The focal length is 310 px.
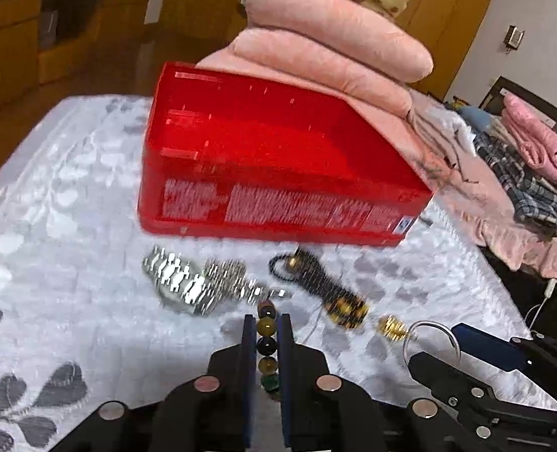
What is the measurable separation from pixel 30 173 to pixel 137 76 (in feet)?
6.293

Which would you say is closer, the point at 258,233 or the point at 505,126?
the point at 258,233

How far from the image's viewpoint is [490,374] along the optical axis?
0.679 ft

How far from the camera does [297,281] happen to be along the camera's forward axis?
220 millimetres

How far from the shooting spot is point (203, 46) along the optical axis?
284.7cm

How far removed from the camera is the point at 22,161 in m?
0.214

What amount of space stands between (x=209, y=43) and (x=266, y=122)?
3360mm

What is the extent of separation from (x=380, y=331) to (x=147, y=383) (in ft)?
0.535

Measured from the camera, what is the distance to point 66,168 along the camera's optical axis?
8.99 inches

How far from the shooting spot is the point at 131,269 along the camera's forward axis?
0.183 m

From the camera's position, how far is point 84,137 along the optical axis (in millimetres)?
271

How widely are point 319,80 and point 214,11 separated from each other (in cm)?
306.6

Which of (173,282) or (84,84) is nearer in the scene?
(173,282)

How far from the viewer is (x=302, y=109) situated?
0.411m

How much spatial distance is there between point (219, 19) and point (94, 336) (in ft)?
12.709

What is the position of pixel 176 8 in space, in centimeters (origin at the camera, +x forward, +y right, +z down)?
(296.0, -120.4, -268.7)

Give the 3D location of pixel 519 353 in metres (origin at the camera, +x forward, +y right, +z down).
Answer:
(0.138, 0.152, 0.076)

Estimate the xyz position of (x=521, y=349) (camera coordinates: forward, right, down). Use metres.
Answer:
(0.138, 0.154, 0.074)

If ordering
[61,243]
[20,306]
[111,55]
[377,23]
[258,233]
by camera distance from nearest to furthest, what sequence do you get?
[20,306] < [61,243] < [258,233] < [377,23] < [111,55]

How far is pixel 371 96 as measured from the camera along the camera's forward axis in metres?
0.933

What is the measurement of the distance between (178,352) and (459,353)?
0.607 feet

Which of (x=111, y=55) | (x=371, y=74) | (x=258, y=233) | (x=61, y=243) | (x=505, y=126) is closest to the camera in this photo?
(x=61, y=243)

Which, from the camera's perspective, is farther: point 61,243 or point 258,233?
point 258,233
